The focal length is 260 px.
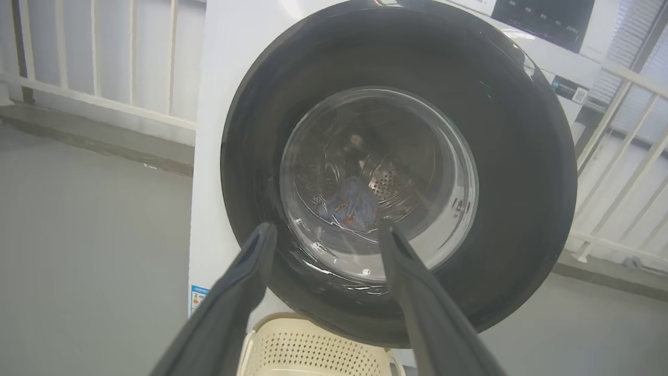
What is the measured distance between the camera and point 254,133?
1.197ft

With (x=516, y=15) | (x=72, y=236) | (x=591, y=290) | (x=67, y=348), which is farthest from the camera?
(x=591, y=290)

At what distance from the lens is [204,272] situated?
0.494 meters

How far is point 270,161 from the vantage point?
1.301 feet

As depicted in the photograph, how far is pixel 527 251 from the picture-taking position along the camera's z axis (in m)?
0.287

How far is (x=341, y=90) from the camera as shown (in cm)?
35.1

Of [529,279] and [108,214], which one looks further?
[108,214]

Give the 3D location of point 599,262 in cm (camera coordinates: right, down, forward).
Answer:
(135.0, 41.3, 122.1)

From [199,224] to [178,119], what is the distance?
0.720m

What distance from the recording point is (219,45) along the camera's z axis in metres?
0.342

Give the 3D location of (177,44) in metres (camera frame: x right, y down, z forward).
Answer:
(-0.566, -0.498, 0.893)

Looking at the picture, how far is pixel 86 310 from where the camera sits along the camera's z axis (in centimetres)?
51.4

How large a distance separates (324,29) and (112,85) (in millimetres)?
1122

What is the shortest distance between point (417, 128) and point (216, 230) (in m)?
0.388

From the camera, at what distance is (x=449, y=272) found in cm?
35.5

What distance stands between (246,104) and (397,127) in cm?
22.5

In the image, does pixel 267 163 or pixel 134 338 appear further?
pixel 134 338
